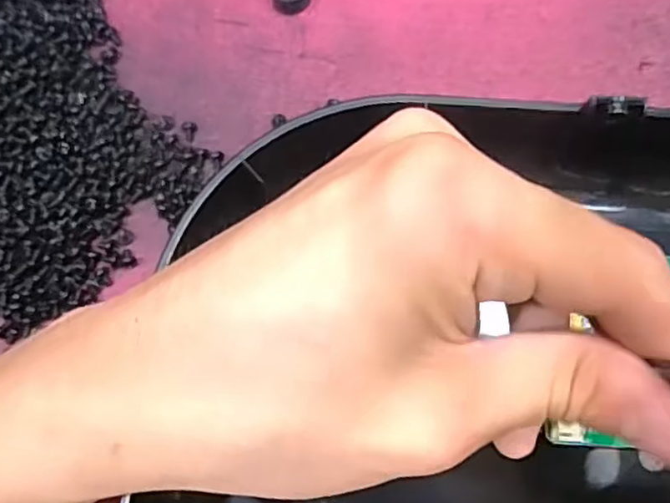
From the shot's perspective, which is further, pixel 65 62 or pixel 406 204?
pixel 65 62

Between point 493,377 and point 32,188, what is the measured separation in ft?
0.530

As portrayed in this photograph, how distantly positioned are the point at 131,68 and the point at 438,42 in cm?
11.3

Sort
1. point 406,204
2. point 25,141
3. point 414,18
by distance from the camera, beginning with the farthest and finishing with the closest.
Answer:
point 414,18
point 25,141
point 406,204

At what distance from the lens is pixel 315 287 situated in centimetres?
11.4

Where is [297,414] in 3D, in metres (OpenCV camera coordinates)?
(-0.007, 0.029, 0.119)

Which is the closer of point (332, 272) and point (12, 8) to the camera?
point (332, 272)

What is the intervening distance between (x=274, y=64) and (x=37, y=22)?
8.5cm

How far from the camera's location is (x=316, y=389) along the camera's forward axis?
0.117 metres

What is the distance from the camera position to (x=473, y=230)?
109mm

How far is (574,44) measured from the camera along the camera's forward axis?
0.242m

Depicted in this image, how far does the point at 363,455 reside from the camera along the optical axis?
0.407 ft

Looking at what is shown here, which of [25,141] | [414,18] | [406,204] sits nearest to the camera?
[406,204]

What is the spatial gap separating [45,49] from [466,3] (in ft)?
0.506

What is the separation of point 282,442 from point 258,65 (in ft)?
0.519

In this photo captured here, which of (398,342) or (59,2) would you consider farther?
(59,2)

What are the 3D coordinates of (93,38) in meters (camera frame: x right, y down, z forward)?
(-0.088, -0.078, 0.238)

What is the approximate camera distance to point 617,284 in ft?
0.387

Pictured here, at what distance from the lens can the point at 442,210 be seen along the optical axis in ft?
0.355

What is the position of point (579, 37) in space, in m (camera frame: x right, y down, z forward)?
(0.091, -0.080, 0.243)

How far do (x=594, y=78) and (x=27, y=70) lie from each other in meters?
0.201

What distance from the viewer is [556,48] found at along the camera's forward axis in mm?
243

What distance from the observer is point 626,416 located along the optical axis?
5.07 inches
